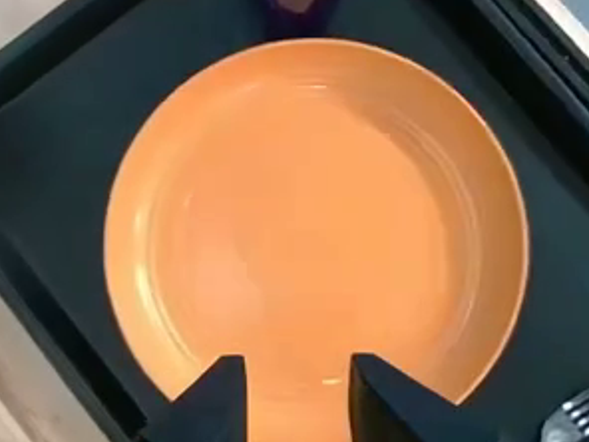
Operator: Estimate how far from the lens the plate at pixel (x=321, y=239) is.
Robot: Somewhere near 41.5cm.
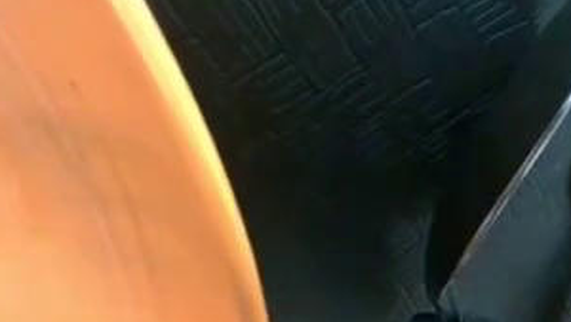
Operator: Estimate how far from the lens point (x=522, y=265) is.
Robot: Somewhere near 11.1cm.
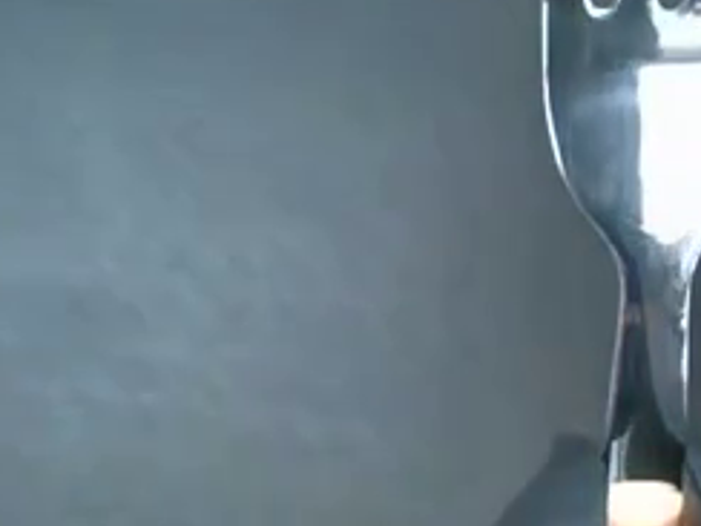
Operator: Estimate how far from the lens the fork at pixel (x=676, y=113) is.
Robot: Somewhere near 10.2cm.
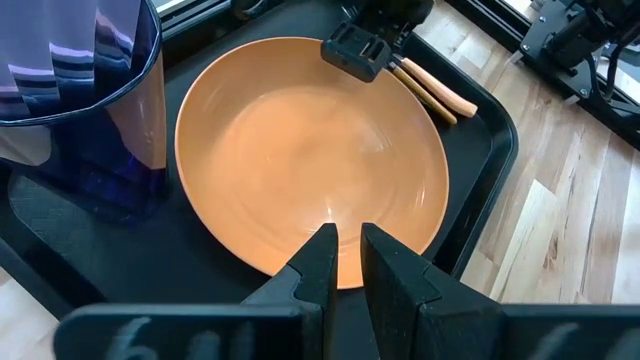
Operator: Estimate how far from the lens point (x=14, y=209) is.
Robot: Somewhere near 22.7cm.
